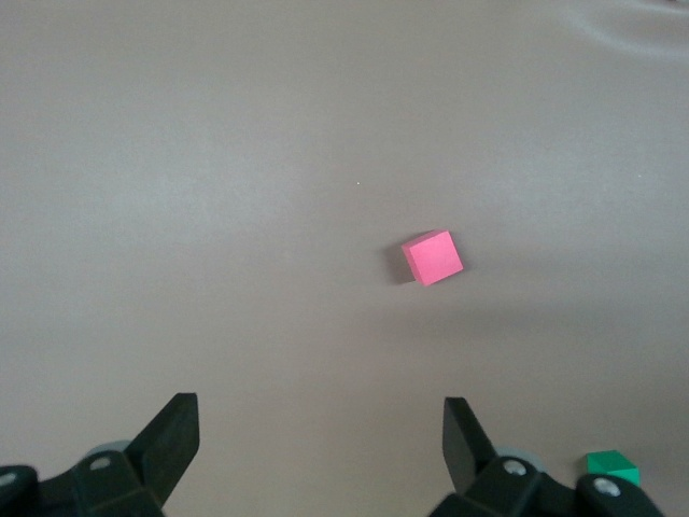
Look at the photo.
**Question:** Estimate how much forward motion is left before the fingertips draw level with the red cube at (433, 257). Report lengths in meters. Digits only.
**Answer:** 0.418

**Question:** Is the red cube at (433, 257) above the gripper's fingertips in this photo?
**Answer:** yes

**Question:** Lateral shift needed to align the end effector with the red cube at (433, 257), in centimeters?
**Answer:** right: 12.8

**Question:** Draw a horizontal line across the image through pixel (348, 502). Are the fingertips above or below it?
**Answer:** above

